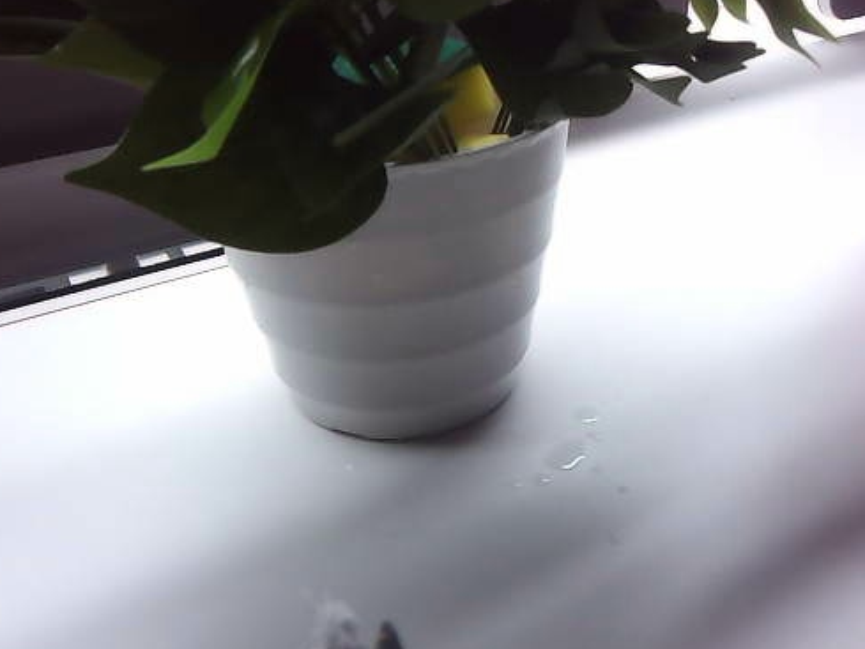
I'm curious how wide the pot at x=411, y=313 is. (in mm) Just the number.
126
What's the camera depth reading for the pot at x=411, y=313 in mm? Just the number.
301
